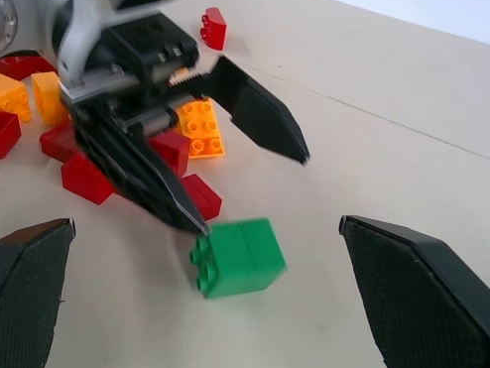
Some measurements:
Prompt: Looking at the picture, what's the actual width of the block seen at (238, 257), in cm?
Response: About 4.8 centimeters.

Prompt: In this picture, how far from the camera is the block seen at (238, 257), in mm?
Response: About 201 millimeters.

